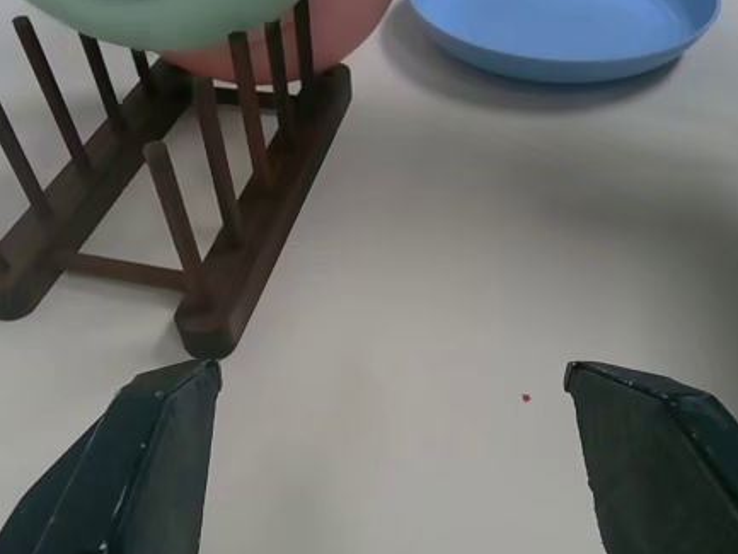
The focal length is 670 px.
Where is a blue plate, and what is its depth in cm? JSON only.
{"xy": [532, 5], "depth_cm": 44.1}
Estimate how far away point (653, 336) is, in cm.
26.9
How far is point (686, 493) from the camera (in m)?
0.071
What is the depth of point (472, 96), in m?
0.385
